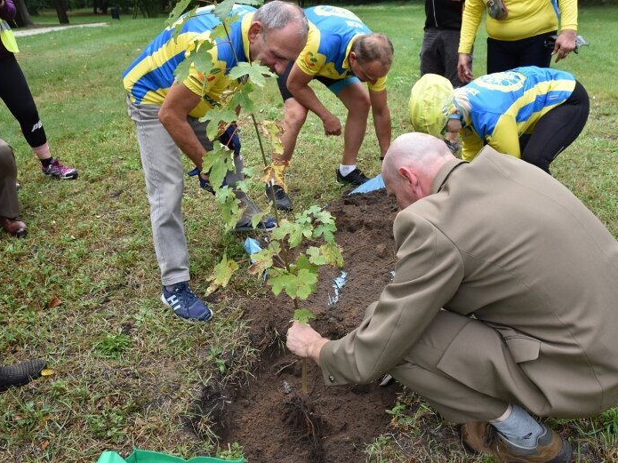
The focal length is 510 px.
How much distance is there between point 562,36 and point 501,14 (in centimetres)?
41

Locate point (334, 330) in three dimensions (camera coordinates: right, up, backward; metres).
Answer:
(0.12, -0.47, -2.44)

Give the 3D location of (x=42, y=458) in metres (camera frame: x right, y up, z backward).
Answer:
(-0.99, -0.84, -1.92)

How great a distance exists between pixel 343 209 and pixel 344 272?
742 millimetres

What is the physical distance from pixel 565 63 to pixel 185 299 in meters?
7.99

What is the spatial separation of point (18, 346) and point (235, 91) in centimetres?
172

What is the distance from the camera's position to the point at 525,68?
281 centimetres

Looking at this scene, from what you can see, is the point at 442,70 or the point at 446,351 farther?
the point at 442,70

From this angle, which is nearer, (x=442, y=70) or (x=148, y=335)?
(x=148, y=335)

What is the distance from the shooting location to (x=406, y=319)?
151 cm

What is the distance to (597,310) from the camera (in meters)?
1.41

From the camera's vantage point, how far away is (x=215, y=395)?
219 cm

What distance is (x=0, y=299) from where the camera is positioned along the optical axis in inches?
111

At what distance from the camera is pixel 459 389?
163cm

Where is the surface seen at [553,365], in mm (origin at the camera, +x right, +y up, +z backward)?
(725, -398, -1491)

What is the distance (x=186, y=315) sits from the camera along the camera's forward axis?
2570 millimetres

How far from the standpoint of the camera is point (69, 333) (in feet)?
8.36

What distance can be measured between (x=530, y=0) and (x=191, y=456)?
3.30m

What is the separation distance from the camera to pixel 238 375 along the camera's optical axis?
7.51 ft

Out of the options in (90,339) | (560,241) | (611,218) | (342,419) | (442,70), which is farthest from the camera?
(442,70)

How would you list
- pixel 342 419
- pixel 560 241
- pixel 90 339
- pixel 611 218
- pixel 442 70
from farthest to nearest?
pixel 442 70
pixel 611 218
pixel 90 339
pixel 342 419
pixel 560 241

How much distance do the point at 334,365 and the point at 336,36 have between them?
2350mm

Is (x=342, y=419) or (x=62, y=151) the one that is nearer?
(x=342, y=419)
